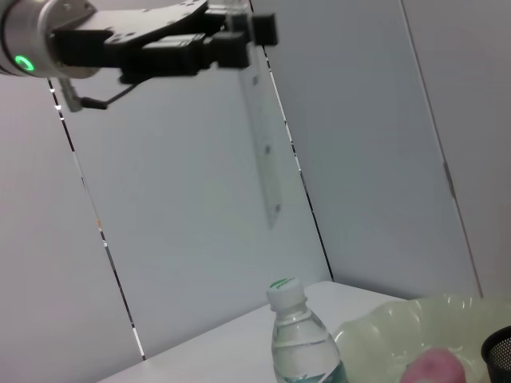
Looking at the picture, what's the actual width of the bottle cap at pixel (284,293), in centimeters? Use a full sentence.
The bottle cap at pixel (284,293) is approximately 3.1 centimeters in width.
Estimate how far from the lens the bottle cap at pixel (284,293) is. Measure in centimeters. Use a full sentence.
Looking through the camera, the bottle cap at pixel (284,293) is about 40.8 centimeters away.
